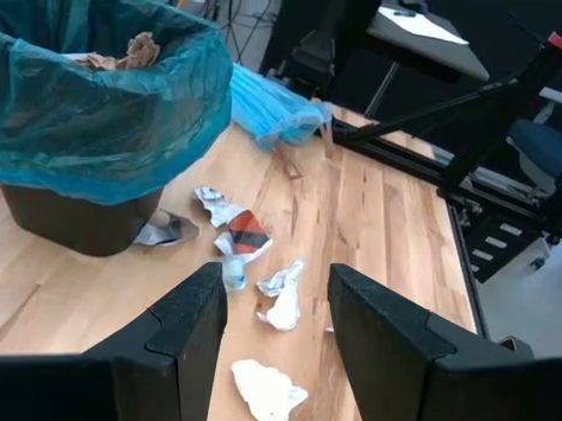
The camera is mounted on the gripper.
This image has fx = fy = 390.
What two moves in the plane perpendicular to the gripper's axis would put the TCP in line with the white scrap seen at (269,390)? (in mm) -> right: 14 mm and down: 236 mm
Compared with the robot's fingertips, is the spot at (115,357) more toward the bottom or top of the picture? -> bottom
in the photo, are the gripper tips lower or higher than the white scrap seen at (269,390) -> higher
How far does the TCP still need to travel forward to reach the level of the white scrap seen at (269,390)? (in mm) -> 203 mm
